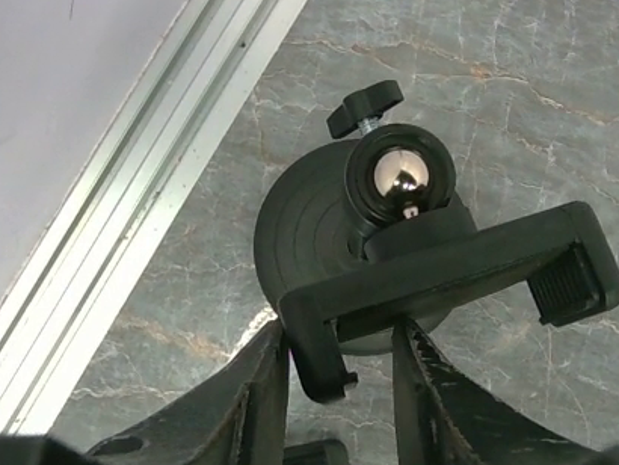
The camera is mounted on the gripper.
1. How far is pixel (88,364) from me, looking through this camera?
About 31.4 cm.
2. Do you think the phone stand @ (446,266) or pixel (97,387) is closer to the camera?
The phone stand @ (446,266).
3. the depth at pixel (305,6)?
About 33.1 cm.
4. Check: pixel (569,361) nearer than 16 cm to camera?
No.
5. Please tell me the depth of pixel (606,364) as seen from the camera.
About 30.4 cm.
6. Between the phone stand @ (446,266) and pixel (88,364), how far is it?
About 24.7 cm.
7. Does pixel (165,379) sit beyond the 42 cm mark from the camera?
No.
